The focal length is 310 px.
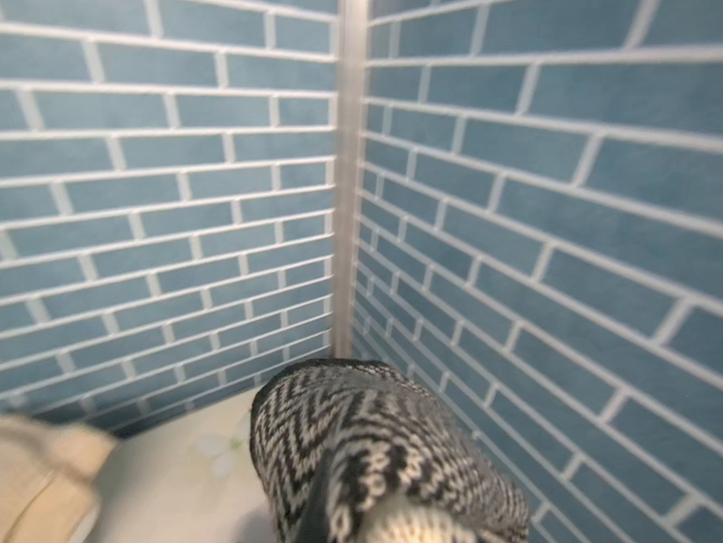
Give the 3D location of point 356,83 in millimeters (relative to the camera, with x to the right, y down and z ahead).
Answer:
(-9, -250, 453)

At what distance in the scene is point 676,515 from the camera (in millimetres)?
250

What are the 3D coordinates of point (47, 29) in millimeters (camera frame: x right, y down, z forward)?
(-297, -212, 276)

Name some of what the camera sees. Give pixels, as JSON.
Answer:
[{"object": "scarf", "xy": [372, 427]}]

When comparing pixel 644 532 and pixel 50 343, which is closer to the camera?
pixel 644 532

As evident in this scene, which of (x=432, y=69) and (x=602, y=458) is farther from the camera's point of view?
(x=432, y=69)

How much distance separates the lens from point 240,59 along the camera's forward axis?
1.240 feet

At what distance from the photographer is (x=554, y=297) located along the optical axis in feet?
0.97

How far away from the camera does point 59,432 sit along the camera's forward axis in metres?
0.32

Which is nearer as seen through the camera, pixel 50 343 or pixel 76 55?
pixel 76 55

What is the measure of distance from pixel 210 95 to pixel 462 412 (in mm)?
490

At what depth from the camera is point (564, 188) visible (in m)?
0.27

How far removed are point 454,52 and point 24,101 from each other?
0.43 meters

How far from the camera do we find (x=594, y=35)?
238 millimetres

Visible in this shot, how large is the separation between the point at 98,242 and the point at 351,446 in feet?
1.43

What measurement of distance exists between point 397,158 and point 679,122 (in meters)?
0.27

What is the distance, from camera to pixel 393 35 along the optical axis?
39.2cm

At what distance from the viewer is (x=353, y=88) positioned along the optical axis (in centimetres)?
45.6
